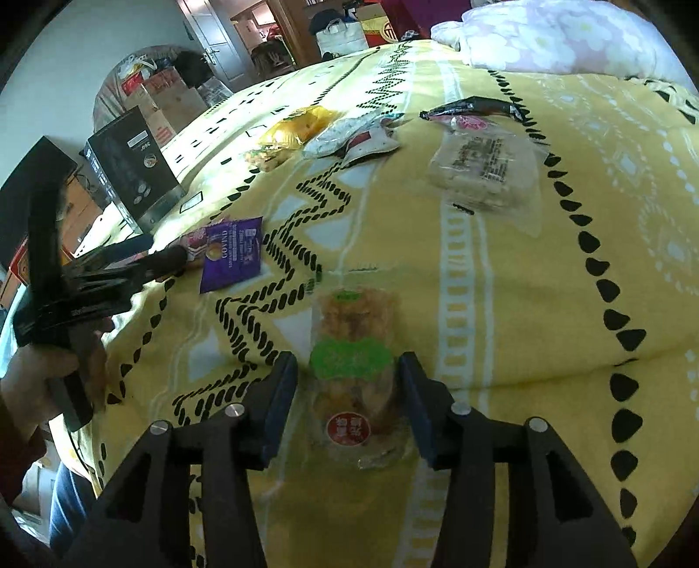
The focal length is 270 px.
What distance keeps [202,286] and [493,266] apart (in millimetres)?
193

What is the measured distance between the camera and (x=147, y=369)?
0.519ft

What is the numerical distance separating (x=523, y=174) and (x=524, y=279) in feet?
0.244

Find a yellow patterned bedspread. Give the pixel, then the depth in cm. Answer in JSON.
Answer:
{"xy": [545, 271], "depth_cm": 11.1}

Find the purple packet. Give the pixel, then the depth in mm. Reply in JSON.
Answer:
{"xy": [231, 253], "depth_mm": 188}

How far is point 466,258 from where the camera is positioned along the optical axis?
13.0 cm

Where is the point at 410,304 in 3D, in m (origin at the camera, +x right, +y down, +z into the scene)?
(0.029, 0.006, 0.126)

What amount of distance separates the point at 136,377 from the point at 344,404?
7.15 inches

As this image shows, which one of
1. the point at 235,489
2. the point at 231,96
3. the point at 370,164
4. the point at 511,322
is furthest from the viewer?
the point at 231,96

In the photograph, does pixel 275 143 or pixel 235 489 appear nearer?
pixel 235 489

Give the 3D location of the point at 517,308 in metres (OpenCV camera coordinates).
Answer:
(0.078, 0.008, 0.106)

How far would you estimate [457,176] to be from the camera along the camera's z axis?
147mm

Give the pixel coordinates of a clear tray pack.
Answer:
(485, 166)

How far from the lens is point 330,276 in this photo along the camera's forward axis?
15.3cm

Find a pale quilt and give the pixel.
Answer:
(558, 39)

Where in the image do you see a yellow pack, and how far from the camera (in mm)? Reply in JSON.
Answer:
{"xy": [297, 127], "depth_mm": 282}

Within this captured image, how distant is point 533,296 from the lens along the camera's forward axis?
0.349ft

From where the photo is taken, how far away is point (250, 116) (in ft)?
1.632

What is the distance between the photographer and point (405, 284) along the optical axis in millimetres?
134

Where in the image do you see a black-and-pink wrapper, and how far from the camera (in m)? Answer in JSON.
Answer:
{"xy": [472, 109], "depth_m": 0.220}

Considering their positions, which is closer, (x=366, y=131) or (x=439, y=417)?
(x=439, y=417)

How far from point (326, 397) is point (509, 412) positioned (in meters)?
0.073

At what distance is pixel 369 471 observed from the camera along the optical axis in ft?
0.278
